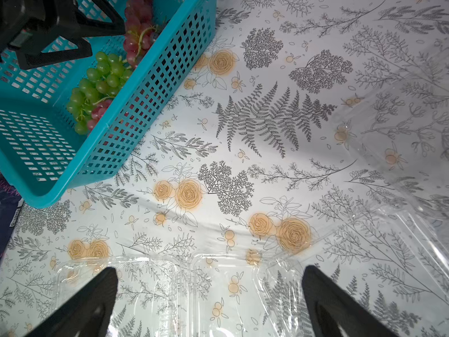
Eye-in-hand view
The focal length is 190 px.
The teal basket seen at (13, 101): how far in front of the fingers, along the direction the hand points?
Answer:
26.5 centimetres
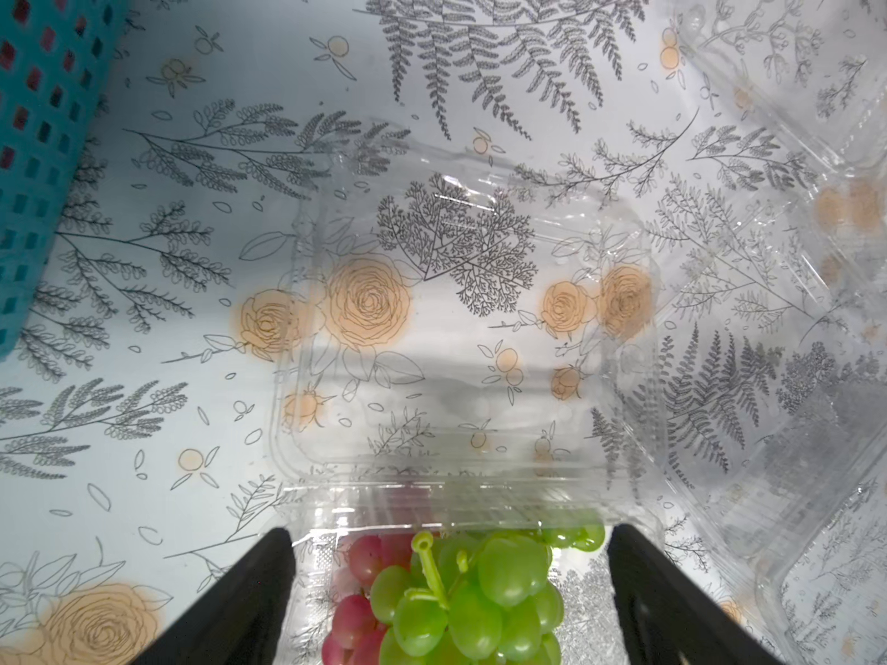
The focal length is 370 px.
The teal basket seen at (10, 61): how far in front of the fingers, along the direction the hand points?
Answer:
5.9 centimetres
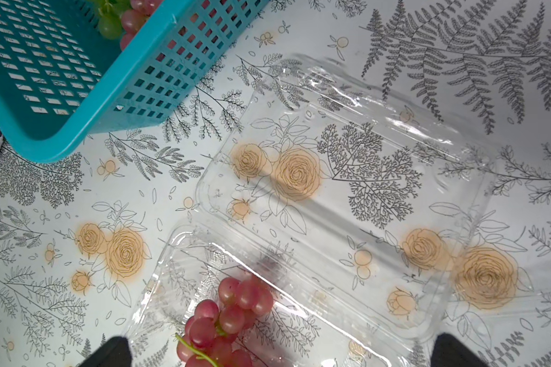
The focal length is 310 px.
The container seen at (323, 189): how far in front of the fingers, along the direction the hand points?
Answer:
15.1 centimetres
